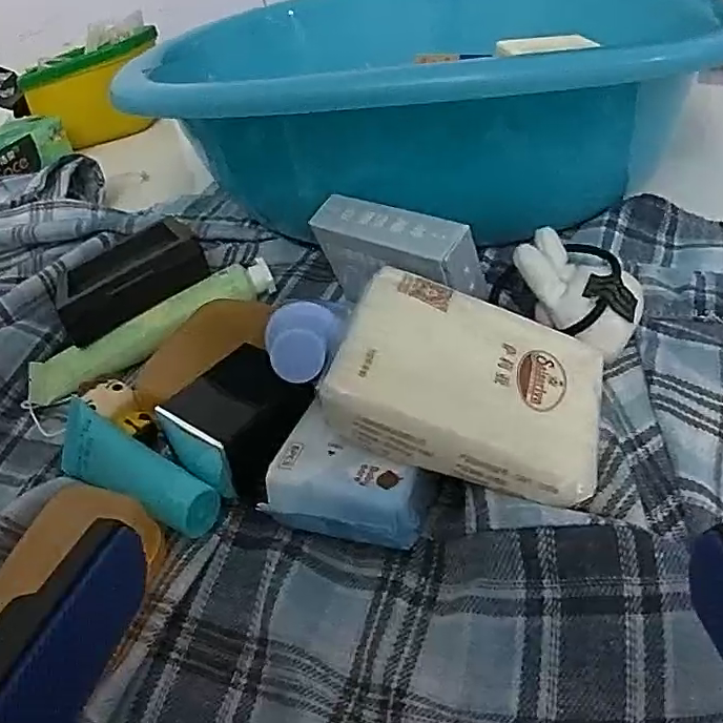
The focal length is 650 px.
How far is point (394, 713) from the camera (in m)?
0.13
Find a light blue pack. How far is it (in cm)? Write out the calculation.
Location: (347, 482)
Opposite edges: (280, 449), (418, 541)
Span in the image = √((418 - 280)² + (541 - 449)²) = 166 px
True span ≈ 4.7 cm
Distance = focal length × true span / span in the image = 650 × 4.7 / 166 = 18.4 cm
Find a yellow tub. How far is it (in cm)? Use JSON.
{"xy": [84, 94], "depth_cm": 51.1}
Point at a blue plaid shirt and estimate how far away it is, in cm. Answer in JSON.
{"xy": [520, 687], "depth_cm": 13.4}
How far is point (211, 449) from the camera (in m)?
0.18
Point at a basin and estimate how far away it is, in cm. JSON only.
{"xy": [415, 141], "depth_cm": 22.5}
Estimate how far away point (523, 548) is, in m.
0.15
